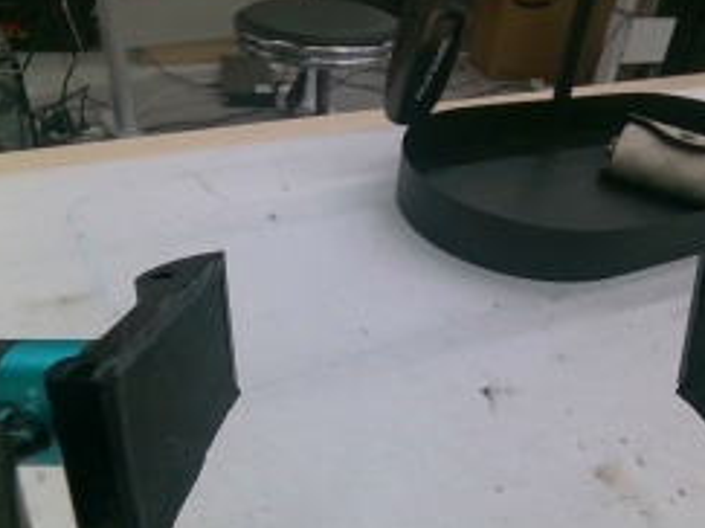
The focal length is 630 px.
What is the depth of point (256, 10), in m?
1.15
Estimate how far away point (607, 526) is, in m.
0.20
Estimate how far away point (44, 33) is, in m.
2.31
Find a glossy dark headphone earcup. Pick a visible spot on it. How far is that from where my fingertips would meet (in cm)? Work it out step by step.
Where the fingertips would meet: pixel (457, 326), depth ~ 11.4 cm
Glossy dark headphone earcup: pixel (436, 21), depth ~ 33.7 cm
Forward = object depth - fingertip depth = 33.7 - 11.4 = 22.3 cm
Right of the fingertips ~ 0.8 cm
Down from the fingertips ~ -14.9 cm
Distance = sqrt(forward**2 + right**2 + down**2) = sqrt(22.3**2 + 0.8**2 + (-14.9)**2) = 26.8 cm
